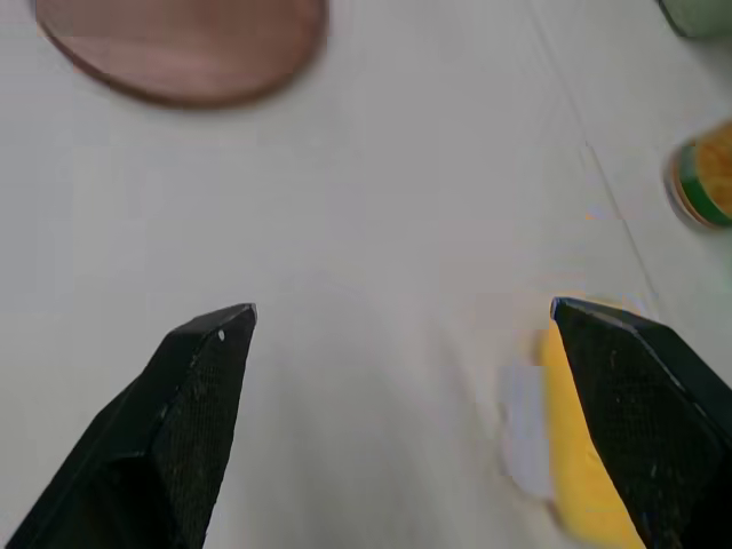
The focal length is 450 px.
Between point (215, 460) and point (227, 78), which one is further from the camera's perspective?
point (227, 78)

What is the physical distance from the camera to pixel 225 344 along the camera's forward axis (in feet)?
0.277

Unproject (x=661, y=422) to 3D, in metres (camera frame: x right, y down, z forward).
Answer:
(0.045, 0.022, 0.067)

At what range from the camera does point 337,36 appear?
28.2cm

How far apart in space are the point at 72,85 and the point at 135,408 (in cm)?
22.0

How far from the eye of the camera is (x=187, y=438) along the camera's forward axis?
0.066 meters

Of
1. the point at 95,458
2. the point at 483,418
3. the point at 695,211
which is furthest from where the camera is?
the point at 695,211

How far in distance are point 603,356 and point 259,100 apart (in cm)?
22.4

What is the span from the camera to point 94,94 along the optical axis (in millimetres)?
220

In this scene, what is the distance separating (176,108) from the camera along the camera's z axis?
0.232 m

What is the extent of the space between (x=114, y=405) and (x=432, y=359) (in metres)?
0.194

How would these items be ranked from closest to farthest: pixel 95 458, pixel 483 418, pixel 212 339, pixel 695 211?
1. pixel 95 458
2. pixel 212 339
3. pixel 483 418
4. pixel 695 211

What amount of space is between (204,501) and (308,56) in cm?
25.5

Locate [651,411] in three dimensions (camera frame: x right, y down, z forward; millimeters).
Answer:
(45, 21, 69)

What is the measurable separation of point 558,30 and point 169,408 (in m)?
0.414

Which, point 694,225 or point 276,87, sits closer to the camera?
point 276,87

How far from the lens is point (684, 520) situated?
0.207 feet

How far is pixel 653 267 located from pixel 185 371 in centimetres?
35.7

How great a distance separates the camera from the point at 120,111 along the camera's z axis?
0.222 metres

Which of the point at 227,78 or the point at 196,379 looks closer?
the point at 196,379

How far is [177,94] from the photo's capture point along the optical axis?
23.1 cm

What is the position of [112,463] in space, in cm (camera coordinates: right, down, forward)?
(-3.1, 2.4, 5.6)

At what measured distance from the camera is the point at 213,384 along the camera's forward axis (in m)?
0.077
